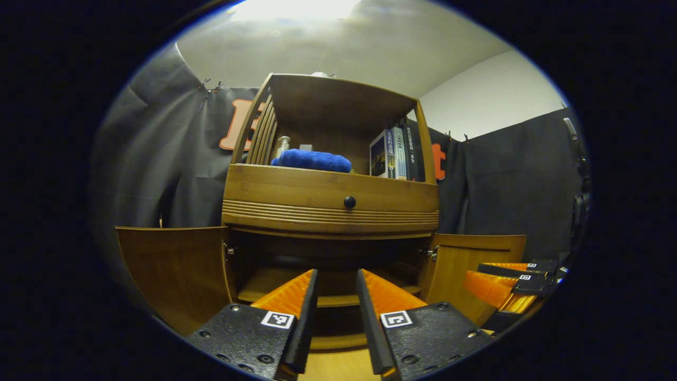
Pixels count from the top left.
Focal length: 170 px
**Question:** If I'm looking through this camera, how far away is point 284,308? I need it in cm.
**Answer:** 7.6

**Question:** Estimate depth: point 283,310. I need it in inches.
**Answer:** 2.9

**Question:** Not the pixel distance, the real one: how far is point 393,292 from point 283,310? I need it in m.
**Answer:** 0.077

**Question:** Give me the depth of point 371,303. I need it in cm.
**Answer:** 8.6

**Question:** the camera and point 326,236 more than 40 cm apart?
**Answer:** Nope.

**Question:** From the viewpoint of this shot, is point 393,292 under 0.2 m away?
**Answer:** Yep.

